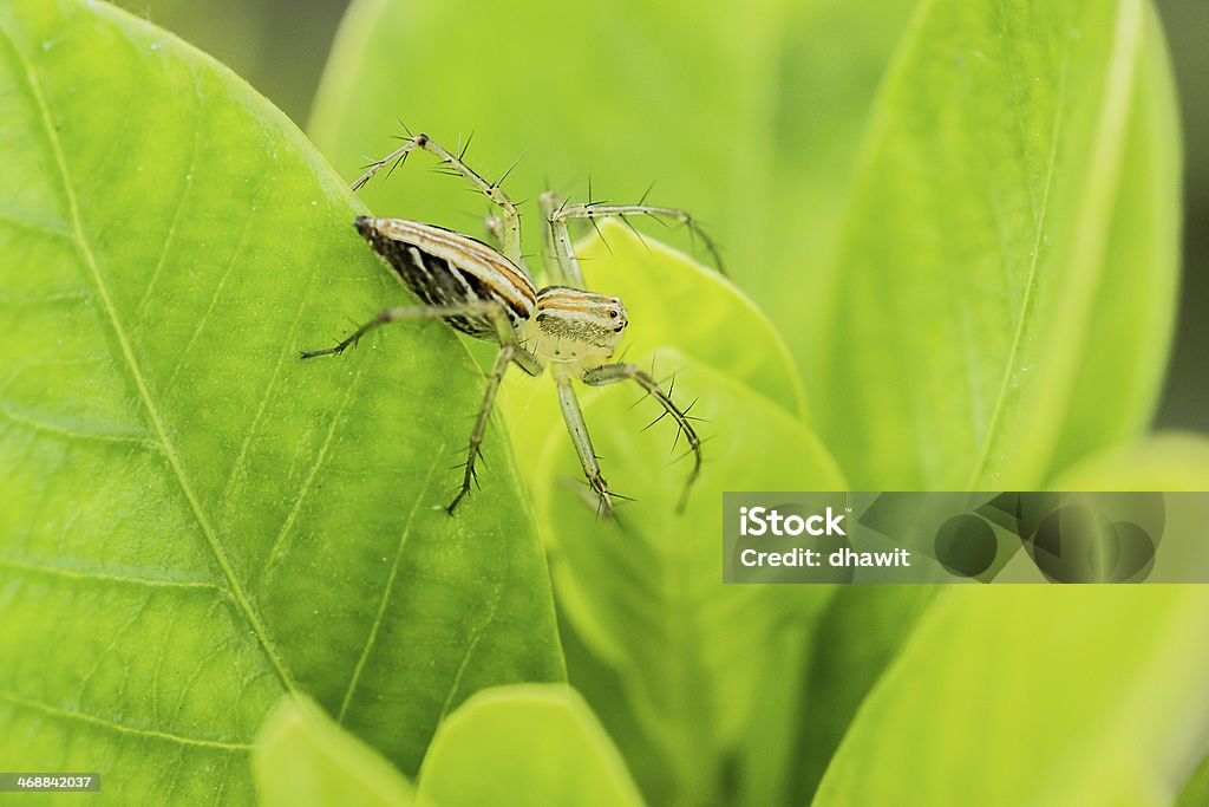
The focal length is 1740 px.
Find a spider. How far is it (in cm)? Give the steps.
Position in the image: (516, 306)
Opposite edges: (367, 168), (698, 469)
Apparent size = sqrt((698 - 367)^2 + (469 - 168)^2) = 447 px
True size ≈ 1.7 cm
Depth = focal length * true size / apparent size = 1740 * 1.7 / 447 = 6.6 cm
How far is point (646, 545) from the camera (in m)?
0.05
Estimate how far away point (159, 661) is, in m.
0.05
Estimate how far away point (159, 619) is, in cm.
4.7
